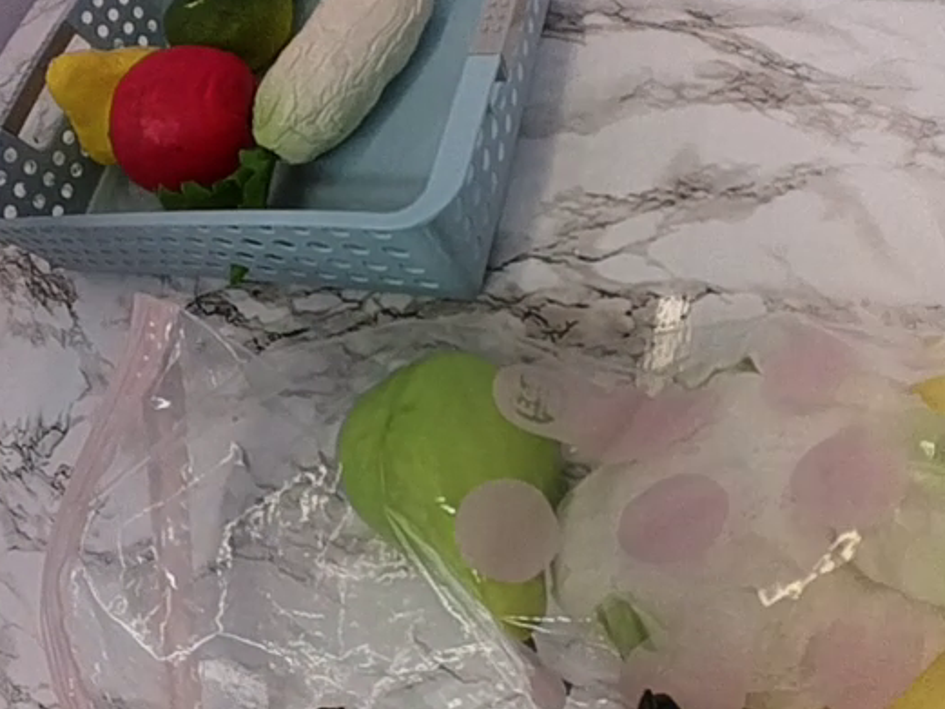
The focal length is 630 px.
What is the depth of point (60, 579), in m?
0.277
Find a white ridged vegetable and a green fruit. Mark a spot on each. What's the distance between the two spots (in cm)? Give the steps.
White ridged vegetable: at (356, 42), depth ≈ 24.1 cm
Green fruit: at (425, 439), depth ≈ 16.4 cm
Difference across the image ≈ 17.7 cm
Depth difference = 24.1 - 16.4 = 7.7 cm
Distance = √(difference across the image² + depth difference²) = √(17.7² + 7.7²) = 19.3 cm
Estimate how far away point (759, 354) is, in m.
0.168
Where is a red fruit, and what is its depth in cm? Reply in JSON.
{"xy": [184, 106], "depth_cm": 23.2}
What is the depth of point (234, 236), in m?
0.211
